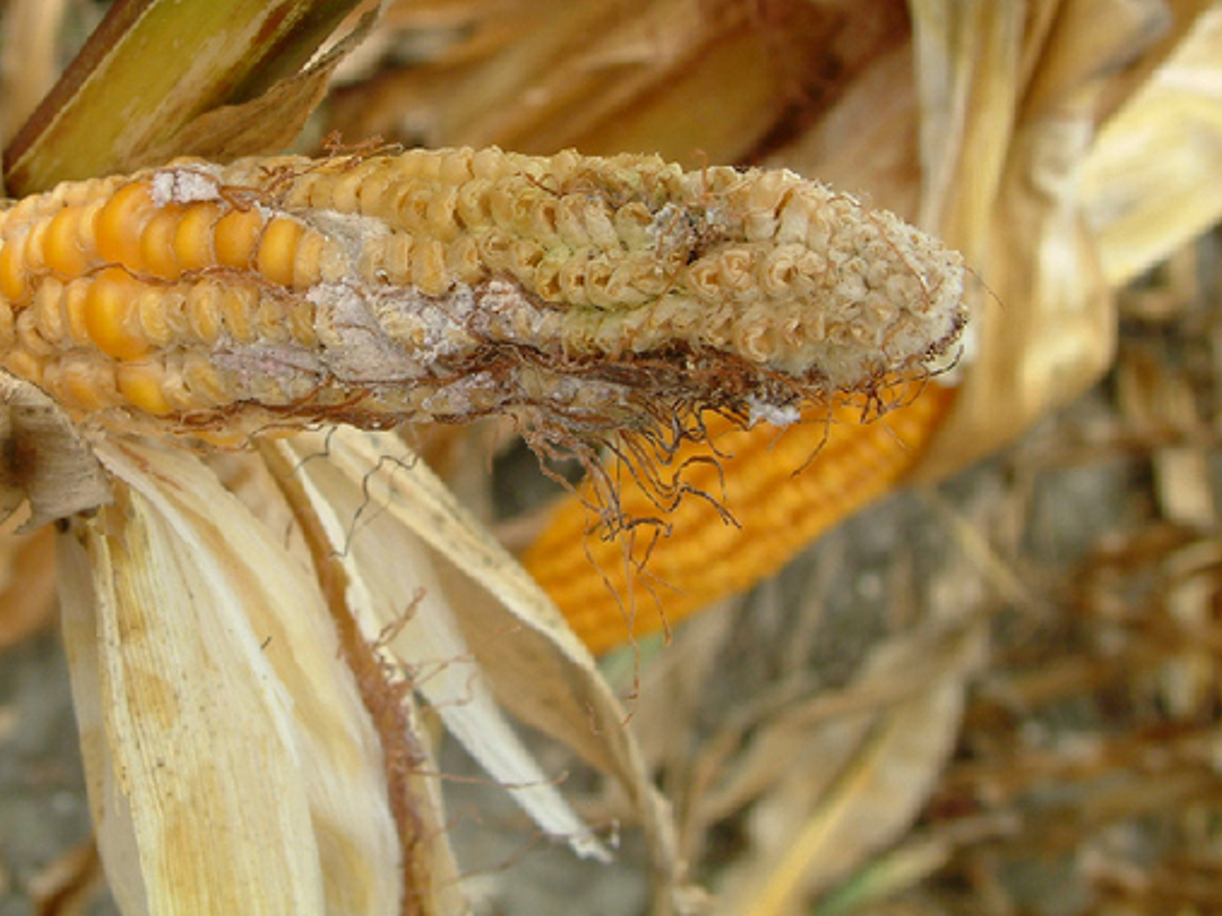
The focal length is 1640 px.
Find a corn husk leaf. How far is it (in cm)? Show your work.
Pixel: (480, 632)
Endpoints: (321, 435), (673, 897)
Apparent size = √((673 − 321)² + (897 − 435)²) = 581 px
Physical size ≈ 10.5 cm
Depth = focal length × physical size / apparent size = 1640 × 10.5 / 581 = 29.6 cm
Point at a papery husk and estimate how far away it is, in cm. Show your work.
Pixel: (413, 615)
Endpoints: (302, 437), (582, 852)
Apparent size = √((582 − 302)² + (852 − 437)²) = 501 px
Physical size ≈ 9.0 cm
Depth = focal length × physical size / apparent size = 1640 × 9.0 / 501 = 29.5 cm
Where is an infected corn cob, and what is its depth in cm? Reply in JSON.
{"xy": [451, 295], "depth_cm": 21.9}
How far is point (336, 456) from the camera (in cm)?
28.6
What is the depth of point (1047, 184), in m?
0.357
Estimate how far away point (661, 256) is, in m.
0.207
